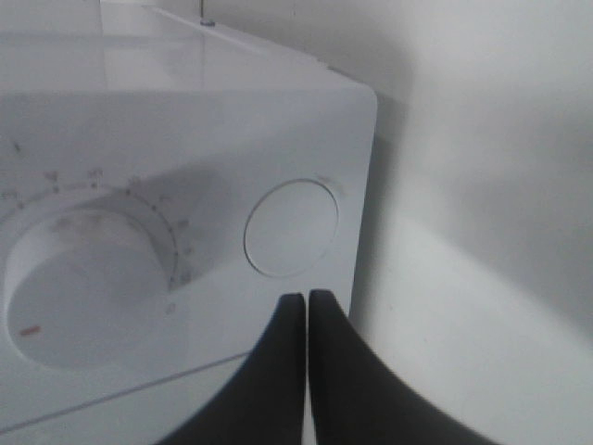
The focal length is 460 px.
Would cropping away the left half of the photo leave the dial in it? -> no
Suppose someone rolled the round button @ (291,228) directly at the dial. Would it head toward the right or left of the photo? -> left
